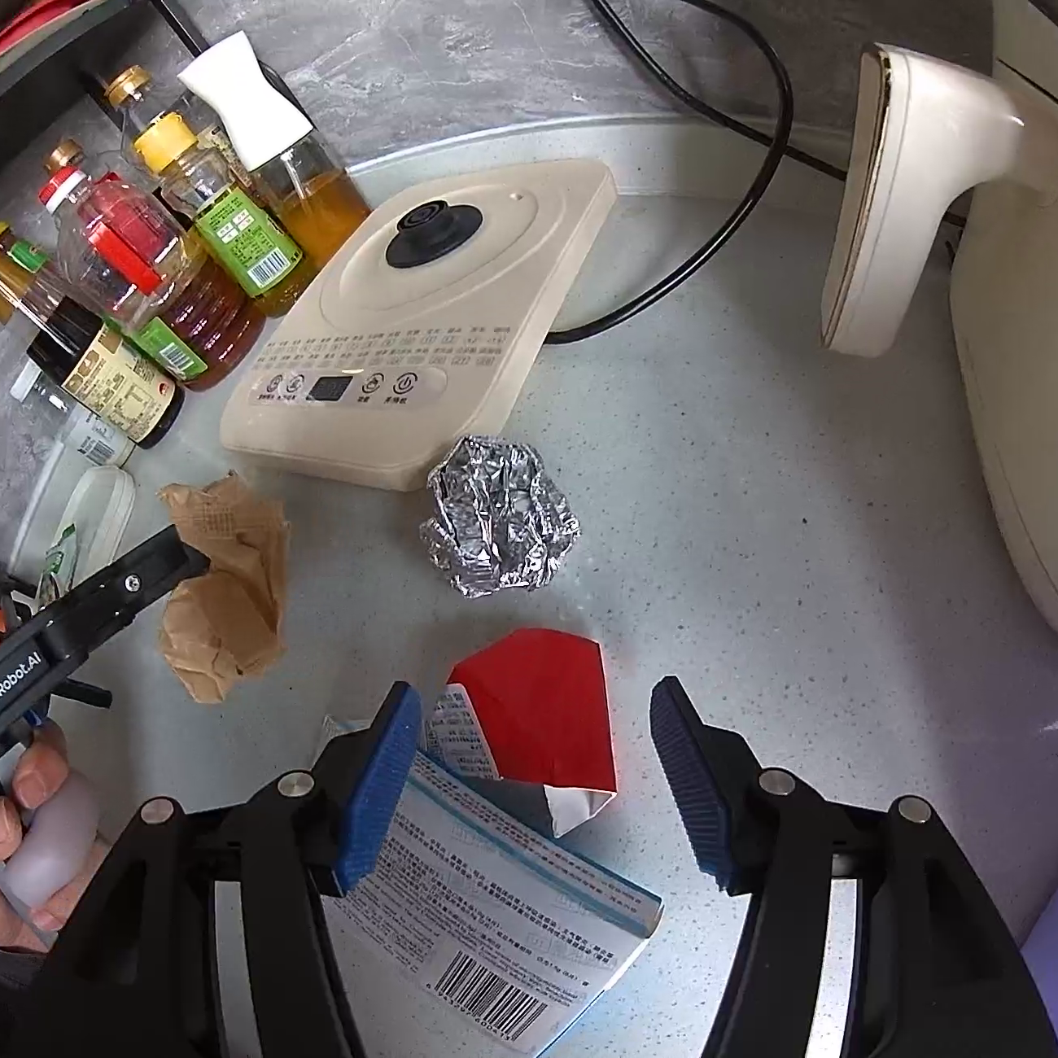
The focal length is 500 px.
<question>Is the red folded carton at (546, 725) to the left or right of the crumpled brown paper at (229, 587) in the image? Answer in JSON.</question>
<answer>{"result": "right"}</answer>
<question>Quick check: is the red folded carton at (546, 725) narrow enough for fingers that open to 10 cm? Answer in JSON.</question>
<answer>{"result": true}</answer>
